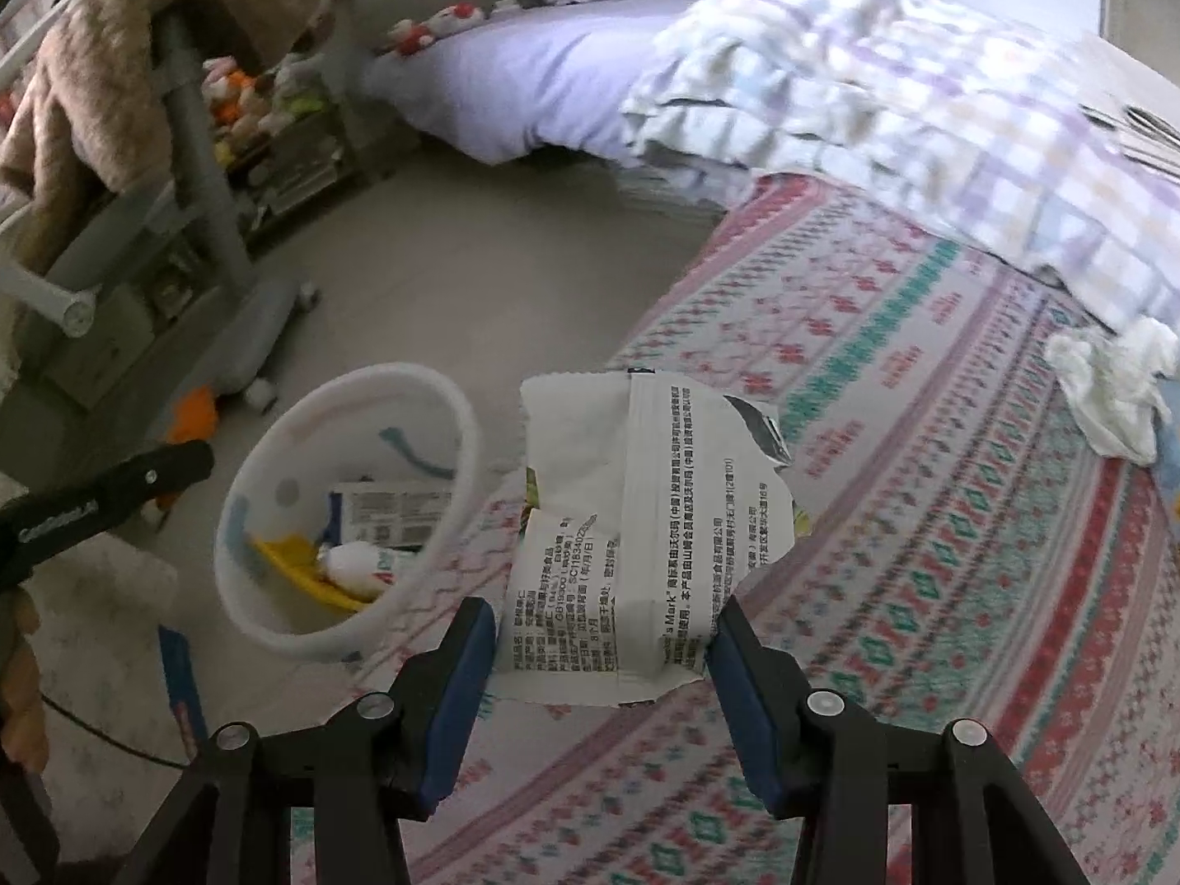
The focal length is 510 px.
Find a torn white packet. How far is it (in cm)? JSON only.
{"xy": [639, 510], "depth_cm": 11.2}
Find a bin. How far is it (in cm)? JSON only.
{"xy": [433, 395], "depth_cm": 28.2}
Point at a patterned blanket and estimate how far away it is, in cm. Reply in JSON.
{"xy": [928, 559], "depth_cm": 17.3}
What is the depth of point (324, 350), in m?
0.83
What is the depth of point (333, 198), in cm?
128.0
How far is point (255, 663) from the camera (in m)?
0.52
